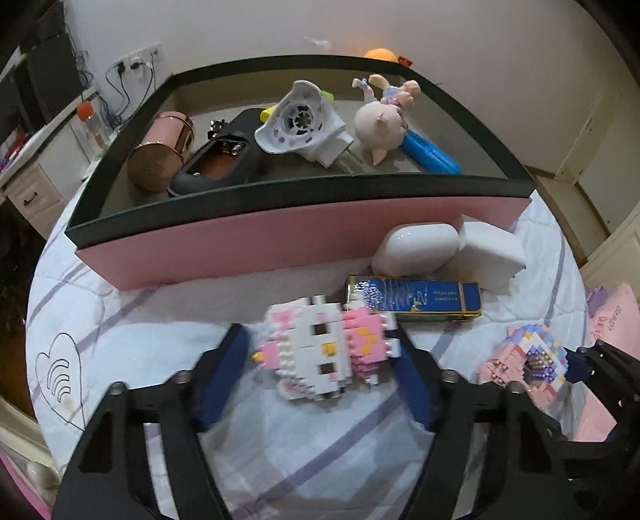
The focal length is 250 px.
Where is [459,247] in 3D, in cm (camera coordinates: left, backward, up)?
(-7.4, -11.0, 0.8)

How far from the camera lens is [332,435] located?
3.59 inches

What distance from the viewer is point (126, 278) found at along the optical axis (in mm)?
111

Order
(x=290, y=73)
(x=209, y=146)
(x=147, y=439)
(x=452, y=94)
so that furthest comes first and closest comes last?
(x=452, y=94), (x=290, y=73), (x=209, y=146), (x=147, y=439)

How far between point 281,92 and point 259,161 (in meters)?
0.16

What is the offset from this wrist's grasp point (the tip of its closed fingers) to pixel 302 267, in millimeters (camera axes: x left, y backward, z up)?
(6, -3, 32)

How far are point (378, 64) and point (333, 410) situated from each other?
33.8 centimetres

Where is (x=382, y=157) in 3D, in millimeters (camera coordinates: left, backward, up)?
(-53, -172, 81)

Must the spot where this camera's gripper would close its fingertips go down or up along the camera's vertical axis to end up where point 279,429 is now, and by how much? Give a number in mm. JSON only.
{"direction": "down", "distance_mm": 40}

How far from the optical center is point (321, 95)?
0.419ft

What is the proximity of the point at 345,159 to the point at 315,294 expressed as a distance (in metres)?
0.11

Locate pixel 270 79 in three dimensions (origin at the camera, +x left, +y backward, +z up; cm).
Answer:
(4.9, -21.9, 20.8)

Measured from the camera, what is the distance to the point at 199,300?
0.12 m

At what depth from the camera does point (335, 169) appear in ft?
0.56

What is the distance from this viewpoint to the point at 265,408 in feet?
0.32

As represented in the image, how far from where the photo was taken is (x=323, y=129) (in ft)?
0.47

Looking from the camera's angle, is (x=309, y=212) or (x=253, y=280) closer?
(x=309, y=212)

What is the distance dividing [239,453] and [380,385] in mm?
74

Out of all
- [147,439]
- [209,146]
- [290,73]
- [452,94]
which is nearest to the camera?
[147,439]

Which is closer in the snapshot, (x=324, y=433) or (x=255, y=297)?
(x=324, y=433)

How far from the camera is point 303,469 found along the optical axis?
0.08m

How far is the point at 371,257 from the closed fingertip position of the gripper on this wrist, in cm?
5.1

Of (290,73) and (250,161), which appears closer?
(250,161)

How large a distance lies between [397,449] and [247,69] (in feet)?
1.13

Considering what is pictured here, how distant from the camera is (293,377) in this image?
0.09 m

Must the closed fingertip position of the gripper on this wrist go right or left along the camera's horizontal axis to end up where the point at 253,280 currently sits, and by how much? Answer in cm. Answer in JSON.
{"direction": "left", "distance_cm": 3.2}

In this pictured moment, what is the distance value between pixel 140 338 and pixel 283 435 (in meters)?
0.09
